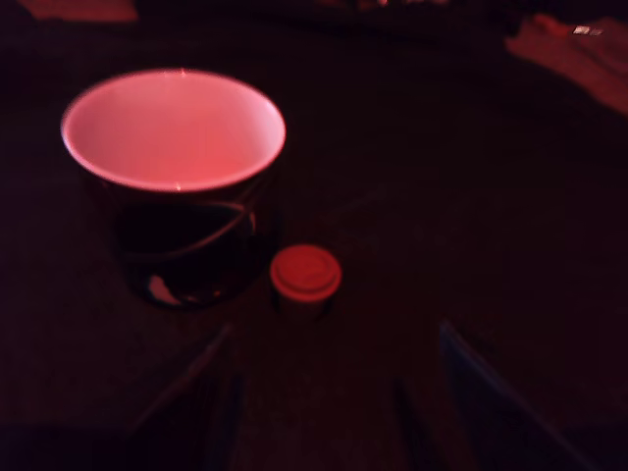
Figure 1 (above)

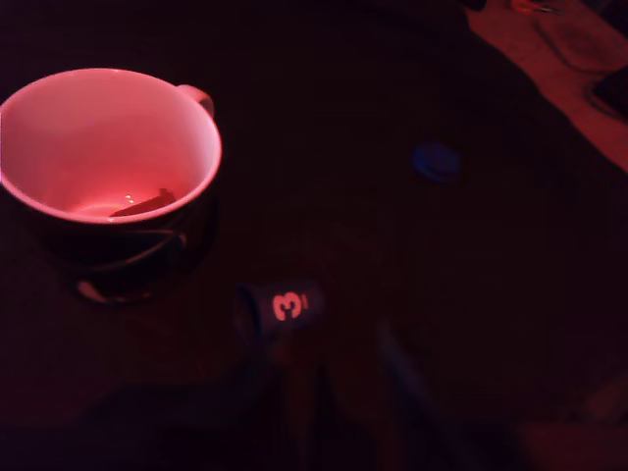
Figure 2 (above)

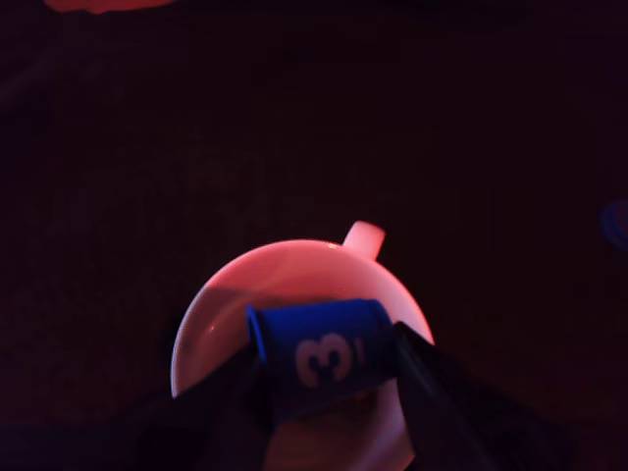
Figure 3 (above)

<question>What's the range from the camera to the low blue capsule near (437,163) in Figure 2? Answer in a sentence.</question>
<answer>The camera is 0.327 m from the low blue capsule near (437,163) in Figure 2.</answer>
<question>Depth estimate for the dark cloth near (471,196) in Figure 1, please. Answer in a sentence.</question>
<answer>It's 0.284 m away.</answer>
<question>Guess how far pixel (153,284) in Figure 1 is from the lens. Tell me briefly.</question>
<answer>Close to 0.189 m.</answer>
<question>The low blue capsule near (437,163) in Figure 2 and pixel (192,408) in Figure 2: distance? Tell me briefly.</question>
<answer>About 0.235 m.</answer>
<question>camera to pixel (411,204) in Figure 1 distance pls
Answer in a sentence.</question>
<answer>The camera is 0.272 m from pixel (411,204) in Figure 1.</answer>
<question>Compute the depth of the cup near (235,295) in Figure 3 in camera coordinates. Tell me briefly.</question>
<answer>Estimated at 0.154 m.</answer>
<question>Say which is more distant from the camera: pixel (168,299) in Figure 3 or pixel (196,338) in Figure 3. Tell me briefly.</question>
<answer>Pixel (168,299) in Figure 3.</answer>
